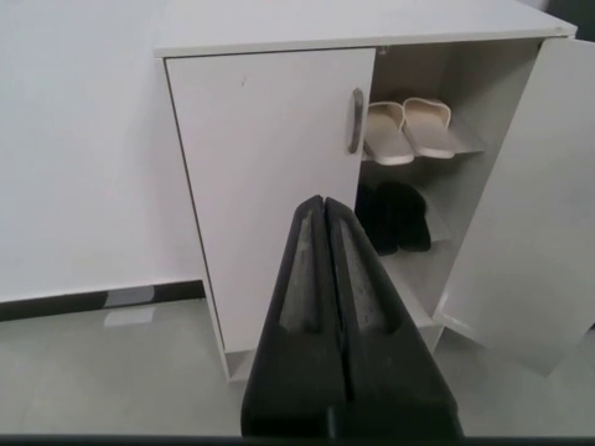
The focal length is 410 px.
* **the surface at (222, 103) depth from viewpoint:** 51.4 centimeters
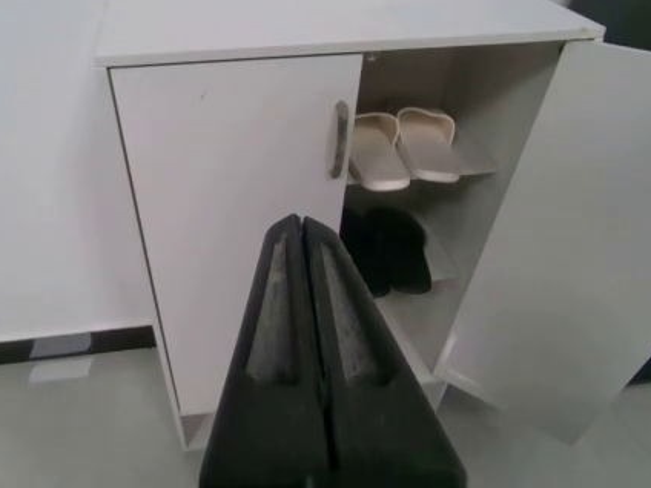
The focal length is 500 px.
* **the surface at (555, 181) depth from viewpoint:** 74.3 centimeters
